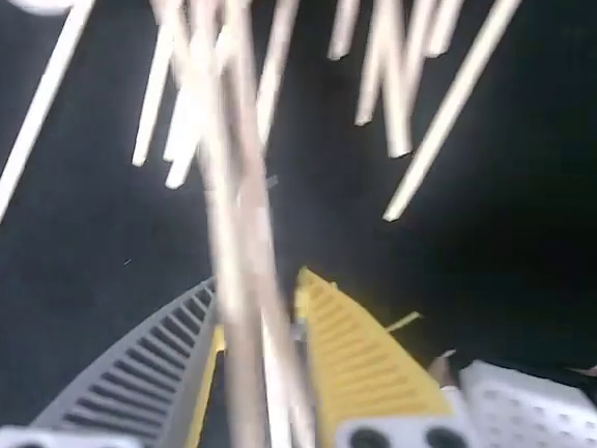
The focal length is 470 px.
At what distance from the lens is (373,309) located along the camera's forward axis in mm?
209

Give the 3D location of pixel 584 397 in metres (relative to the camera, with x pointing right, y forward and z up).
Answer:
(0.112, 0.191, -0.068)

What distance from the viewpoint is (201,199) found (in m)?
0.202

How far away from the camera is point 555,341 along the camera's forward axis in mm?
206

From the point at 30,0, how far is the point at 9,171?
0.240 ft

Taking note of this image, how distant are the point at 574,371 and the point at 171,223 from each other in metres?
0.185

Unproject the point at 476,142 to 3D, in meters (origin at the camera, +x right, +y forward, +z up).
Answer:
(0.069, 0.187, 0.032)

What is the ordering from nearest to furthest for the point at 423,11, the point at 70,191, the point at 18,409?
the point at 423,11 < the point at 70,191 < the point at 18,409

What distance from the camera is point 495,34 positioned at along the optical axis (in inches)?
6.86

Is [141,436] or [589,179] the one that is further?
[589,179]

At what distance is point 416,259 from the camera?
0.202 m

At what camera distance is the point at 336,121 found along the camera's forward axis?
0.621 feet

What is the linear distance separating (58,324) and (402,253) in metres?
0.165

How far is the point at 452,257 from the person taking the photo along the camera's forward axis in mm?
200

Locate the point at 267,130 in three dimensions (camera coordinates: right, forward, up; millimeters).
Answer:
(-12, 191, 38)

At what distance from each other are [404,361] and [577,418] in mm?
131

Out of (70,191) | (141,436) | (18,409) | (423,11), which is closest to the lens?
(141,436)

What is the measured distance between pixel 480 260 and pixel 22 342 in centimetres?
21.8

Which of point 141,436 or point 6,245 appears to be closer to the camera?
point 141,436

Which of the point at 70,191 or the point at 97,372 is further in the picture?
the point at 70,191

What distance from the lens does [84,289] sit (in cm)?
21.8

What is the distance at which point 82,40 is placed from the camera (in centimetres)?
18.8

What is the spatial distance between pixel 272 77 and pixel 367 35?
0.039m
